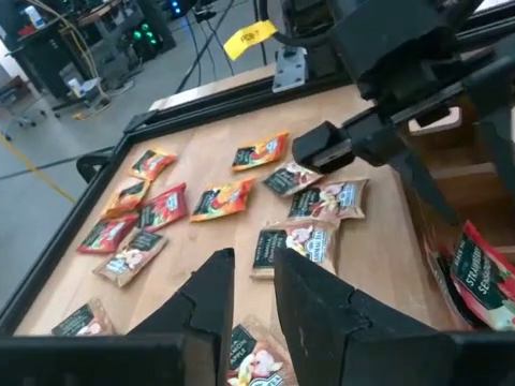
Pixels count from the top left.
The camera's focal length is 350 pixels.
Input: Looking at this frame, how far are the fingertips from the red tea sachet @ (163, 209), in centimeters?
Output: approx. 34.4 cm
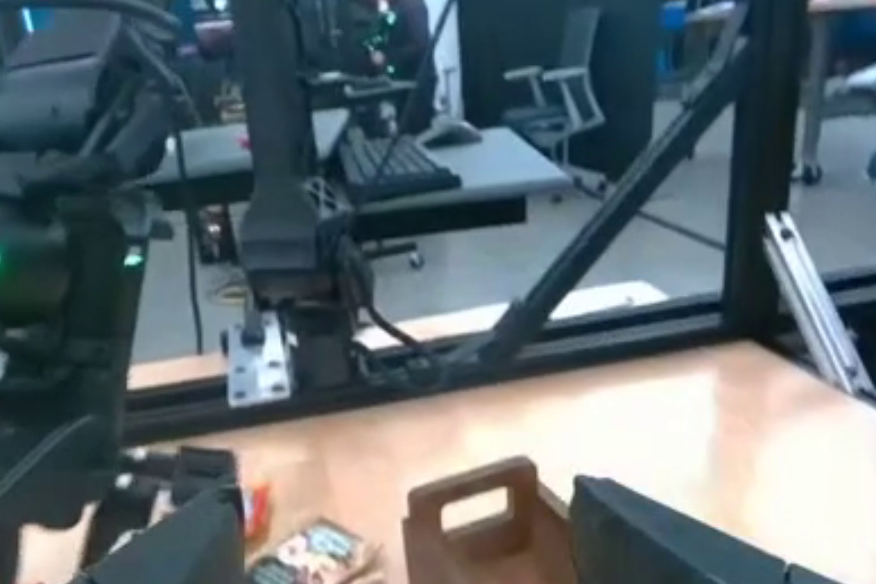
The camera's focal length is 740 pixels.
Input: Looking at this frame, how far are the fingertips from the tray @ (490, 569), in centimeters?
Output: approx. 29.8 cm
